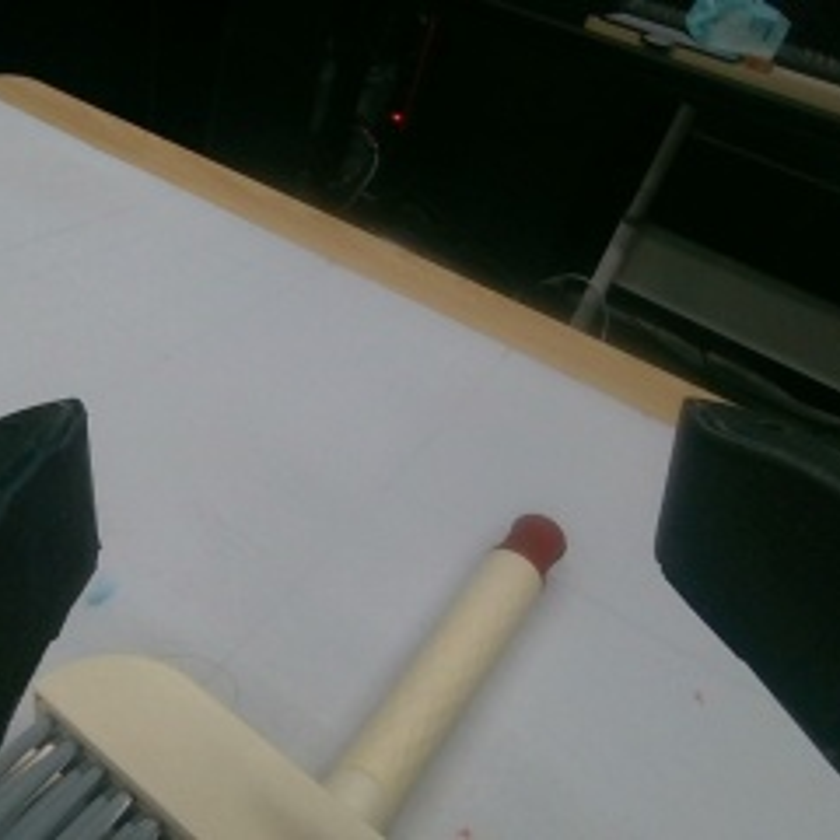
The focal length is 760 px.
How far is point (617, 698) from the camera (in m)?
0.26
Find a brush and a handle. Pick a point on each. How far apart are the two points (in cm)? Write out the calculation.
Brush: pixel (134, 764), depth ~ 18.4 cm
Handle: pixel (386, 754), depth ~ 21.1 cm
Offset across the image ~ 6.4 cm
Depth offset = 21.1 - 18.4 = 2.7 cm
Distance = sqrt(offset across the image**2 + depth offset**2) = sqrt(6.4**2 + 2.7**2) = 6.9 cm
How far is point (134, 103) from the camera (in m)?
1.44
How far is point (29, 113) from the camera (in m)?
0.58
